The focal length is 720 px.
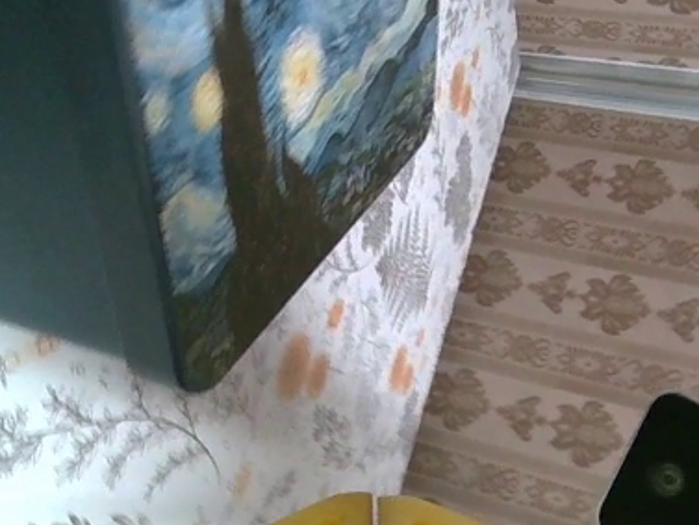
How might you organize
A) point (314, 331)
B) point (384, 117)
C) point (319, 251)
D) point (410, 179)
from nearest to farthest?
1. point (319, 251)
2. point (384, 117)
3. point (314, 331)
4. point (410, 179)

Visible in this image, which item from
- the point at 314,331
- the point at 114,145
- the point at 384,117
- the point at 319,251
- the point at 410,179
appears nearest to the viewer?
the point at 114,145

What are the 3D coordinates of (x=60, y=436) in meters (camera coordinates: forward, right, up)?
(0.234, -0.093, -0.056)

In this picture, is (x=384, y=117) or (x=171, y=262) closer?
(x=171, y=262)

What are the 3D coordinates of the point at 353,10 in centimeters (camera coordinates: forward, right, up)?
(19.3, 0.1, 6.7)

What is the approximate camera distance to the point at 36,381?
21.9 centimetres

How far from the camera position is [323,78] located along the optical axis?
18.6 centimetres

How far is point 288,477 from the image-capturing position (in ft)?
1.394

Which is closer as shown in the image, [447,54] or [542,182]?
[447,54]

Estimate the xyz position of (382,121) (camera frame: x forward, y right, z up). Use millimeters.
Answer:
(234, 11, 45)

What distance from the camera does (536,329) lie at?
0.780 meters

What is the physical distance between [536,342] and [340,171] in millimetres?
612

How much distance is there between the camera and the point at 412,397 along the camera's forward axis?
67.5 centimetres

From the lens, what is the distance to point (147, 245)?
136mm

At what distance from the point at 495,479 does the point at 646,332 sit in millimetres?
219

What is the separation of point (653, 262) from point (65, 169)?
2.434 ft

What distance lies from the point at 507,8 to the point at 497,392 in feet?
1.291

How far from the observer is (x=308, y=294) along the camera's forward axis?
399 mm

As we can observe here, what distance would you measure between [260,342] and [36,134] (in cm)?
23.0

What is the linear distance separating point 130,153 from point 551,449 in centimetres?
68.7

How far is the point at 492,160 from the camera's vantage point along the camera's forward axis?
0.783 metres

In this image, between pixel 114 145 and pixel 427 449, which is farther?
pixel 427 449

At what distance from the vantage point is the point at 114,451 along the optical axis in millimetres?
262
